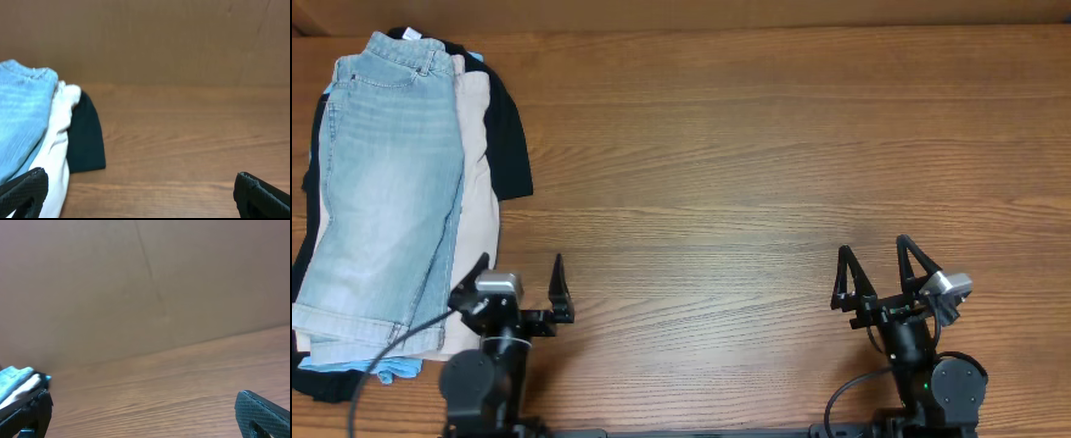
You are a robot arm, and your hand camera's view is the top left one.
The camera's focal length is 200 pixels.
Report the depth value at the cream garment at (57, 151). The depth of the cream garment at (57, 151) is 12.4 in.
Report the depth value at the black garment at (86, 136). The depth of the black garment at (86, 136) is 15.1 in.
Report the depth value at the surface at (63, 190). The depth of the surface at (63, 190) is 10.7 in.
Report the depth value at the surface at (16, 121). The depth of the surface at (16, 121) is 13.3 in.
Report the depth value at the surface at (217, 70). The depth of the surface at (217, 70) is 24.2 in.
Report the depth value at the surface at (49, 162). The depth of the surface at (49, 162) is 11.4 in.
